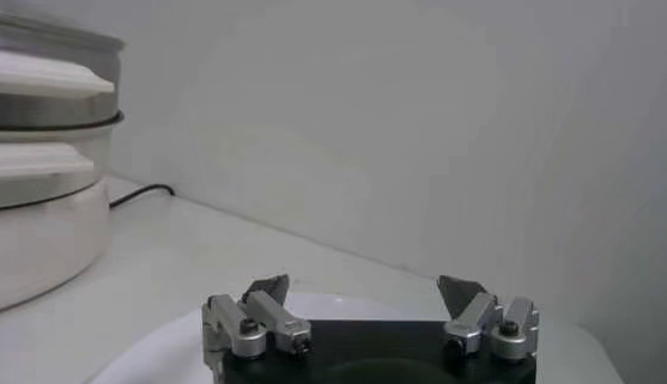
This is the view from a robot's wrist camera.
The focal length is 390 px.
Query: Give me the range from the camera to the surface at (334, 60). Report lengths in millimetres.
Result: Roughly 508 mm
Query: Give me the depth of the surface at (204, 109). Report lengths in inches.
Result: Roughly 23.3 in
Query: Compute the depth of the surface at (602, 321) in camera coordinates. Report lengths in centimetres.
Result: Roughly 45.2 cm
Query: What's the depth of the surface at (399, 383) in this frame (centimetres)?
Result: Roughly 12.6 cm
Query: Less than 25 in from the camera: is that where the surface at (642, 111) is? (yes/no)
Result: Yes
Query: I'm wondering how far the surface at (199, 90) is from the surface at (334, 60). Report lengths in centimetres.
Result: Roughly 21.8 cm
